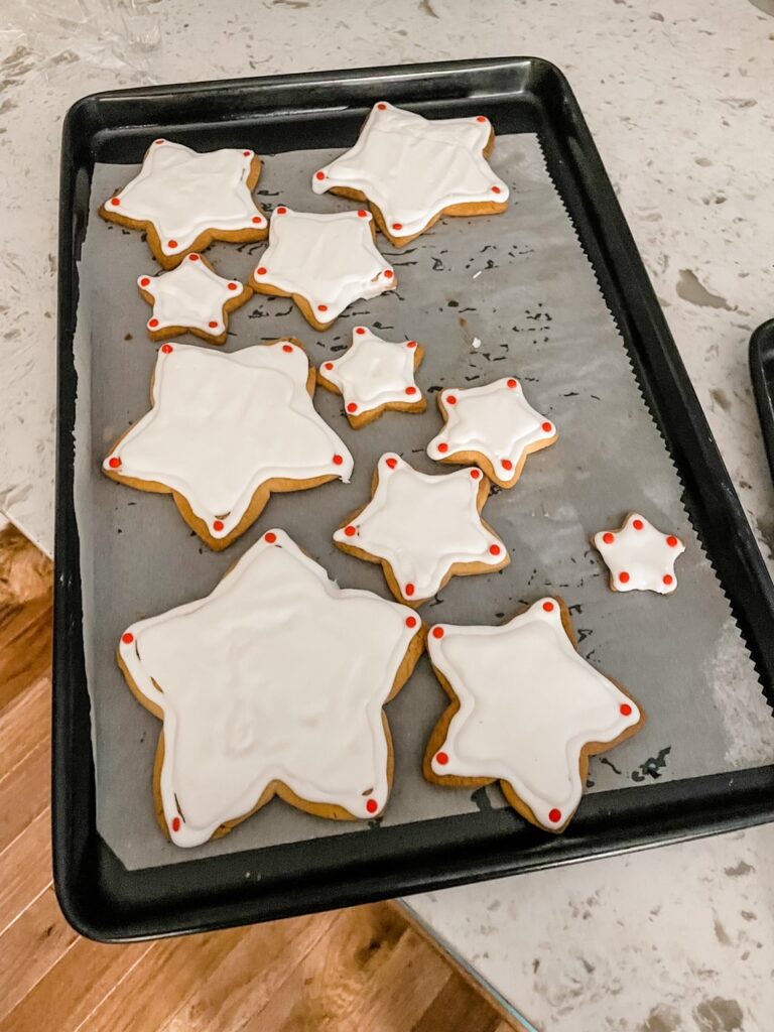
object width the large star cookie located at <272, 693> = 5.0 inches
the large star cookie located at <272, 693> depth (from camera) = 18.6 inches
